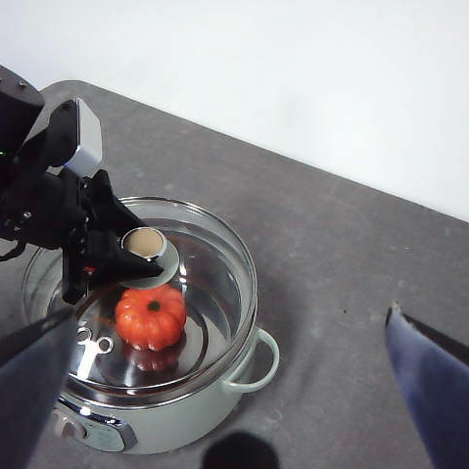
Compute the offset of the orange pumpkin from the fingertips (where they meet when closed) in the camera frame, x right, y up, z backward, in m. [-0.091, -0.064, -0.349]
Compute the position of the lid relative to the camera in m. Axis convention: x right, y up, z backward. [-0.019, -0.039, -0.532]
